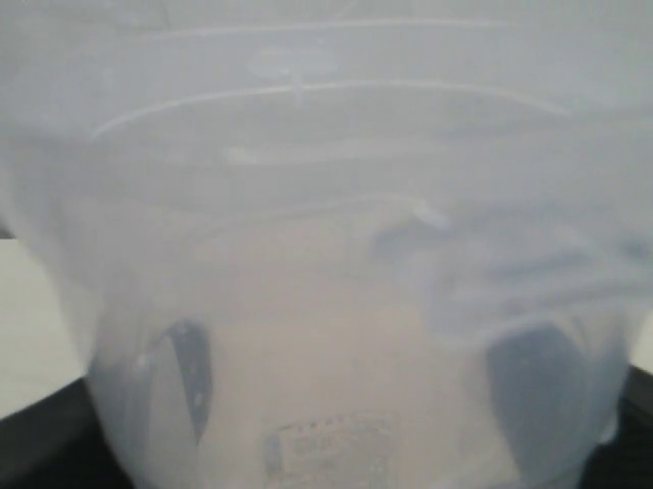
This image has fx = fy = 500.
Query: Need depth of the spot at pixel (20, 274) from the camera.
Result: 44.2 cm.
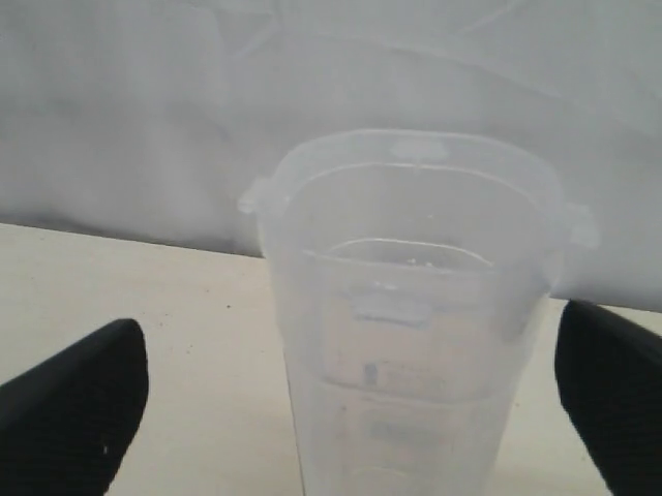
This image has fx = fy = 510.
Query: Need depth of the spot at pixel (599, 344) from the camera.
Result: 10.1 cm.
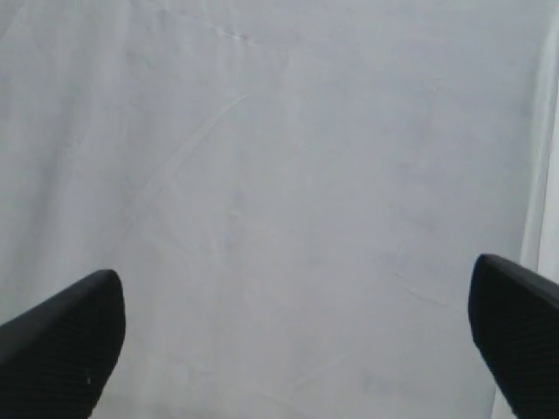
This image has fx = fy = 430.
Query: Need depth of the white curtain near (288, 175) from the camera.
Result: 77.3 cm.
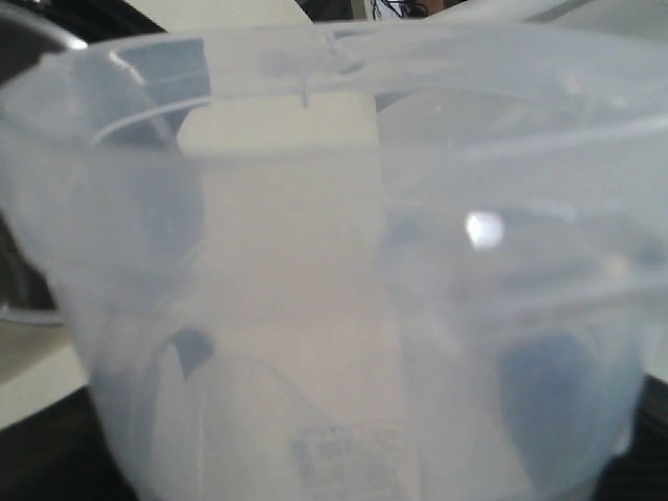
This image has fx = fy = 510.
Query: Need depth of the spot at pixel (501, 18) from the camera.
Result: 56.9 cm.
